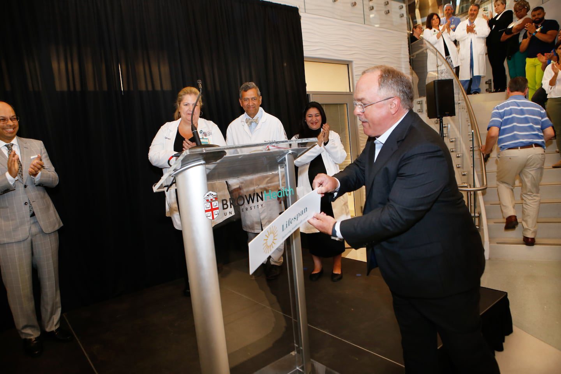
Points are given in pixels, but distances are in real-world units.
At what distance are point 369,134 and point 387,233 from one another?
1.60 ft

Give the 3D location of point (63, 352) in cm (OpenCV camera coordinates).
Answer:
(-157, 120, 250)

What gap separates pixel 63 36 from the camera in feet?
10.3

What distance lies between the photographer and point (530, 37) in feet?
19.4

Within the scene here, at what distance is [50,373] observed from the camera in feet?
7.39

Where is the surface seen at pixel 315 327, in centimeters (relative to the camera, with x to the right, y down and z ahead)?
(25, 101, 247)

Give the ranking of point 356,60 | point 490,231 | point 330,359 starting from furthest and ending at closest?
point 356,60 → point 490,231 → point 330,359

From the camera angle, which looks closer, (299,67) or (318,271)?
(318,271)

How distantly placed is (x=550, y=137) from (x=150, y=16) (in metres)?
4.72

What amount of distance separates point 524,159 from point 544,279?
4.40ft

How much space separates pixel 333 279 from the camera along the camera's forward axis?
328 centimetres

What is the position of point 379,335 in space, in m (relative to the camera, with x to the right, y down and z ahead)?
(0.66, 0.99, 2.30)

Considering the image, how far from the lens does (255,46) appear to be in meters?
4.39

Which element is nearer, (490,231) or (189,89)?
(189,89)

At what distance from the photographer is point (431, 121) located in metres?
5.67

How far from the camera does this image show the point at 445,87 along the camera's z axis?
4562 mm

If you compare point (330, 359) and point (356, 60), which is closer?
point (330, 359)

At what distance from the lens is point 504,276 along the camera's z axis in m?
3.62

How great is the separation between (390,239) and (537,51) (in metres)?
6.39

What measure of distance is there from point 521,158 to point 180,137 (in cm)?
376

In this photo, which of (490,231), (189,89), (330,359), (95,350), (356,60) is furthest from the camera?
(356,60)

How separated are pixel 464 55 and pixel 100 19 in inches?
257

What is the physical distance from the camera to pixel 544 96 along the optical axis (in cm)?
518
